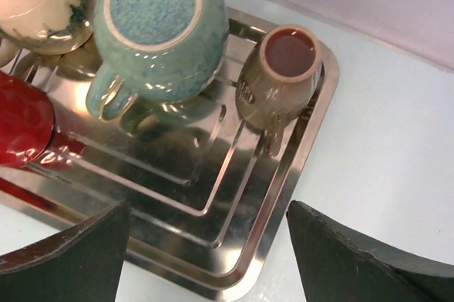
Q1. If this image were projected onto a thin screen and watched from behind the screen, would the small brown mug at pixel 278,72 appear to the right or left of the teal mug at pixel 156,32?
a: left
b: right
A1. a

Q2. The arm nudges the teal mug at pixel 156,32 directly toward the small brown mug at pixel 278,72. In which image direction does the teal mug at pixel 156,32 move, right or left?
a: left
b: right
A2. b

